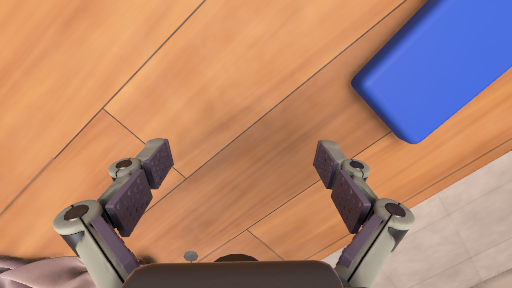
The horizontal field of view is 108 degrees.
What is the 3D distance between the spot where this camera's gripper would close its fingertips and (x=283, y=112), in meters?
0.08

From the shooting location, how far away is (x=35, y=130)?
190mm

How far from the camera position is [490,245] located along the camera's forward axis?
1.44 meters

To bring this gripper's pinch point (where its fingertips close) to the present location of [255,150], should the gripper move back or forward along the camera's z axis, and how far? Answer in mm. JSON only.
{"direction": "forward", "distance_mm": 75}

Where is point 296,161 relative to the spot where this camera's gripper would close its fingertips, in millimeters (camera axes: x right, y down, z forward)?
(57, 15, 84)

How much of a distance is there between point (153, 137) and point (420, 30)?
0.863 feet

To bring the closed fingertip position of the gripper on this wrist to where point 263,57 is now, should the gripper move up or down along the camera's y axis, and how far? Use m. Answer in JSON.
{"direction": "up", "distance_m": 0.088}

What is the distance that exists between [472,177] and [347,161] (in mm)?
1683

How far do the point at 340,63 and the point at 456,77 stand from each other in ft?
0.33

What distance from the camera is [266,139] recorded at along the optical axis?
210mm

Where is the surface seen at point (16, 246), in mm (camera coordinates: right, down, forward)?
(-312, 134, 245)

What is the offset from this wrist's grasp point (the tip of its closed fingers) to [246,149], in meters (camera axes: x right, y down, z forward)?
(-0.002, 0.001, 0.073)

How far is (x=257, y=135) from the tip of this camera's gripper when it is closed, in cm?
7.0

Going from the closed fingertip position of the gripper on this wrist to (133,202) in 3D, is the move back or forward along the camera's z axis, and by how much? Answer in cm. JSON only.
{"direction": "back", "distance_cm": 4.6}

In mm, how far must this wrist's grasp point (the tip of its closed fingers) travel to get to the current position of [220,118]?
72

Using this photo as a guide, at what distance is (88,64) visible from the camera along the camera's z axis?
17.1cm

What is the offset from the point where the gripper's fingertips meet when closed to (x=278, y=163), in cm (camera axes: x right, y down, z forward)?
(3.5, 1.7, 8.3)

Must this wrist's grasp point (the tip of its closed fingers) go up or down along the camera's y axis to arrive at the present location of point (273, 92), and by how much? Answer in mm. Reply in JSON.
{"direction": "up", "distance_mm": 58}

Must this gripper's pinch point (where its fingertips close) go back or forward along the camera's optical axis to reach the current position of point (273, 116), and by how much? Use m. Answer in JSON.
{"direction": "forward", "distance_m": 0.061}

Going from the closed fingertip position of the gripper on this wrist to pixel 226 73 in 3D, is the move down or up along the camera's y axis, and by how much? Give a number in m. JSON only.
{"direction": "up", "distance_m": 0.074}
